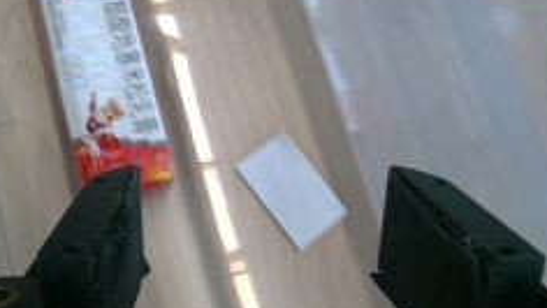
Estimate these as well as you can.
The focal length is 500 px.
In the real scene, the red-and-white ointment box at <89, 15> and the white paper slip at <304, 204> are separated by 13.5 cm, point to point.
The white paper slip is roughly 3.0 cm across.
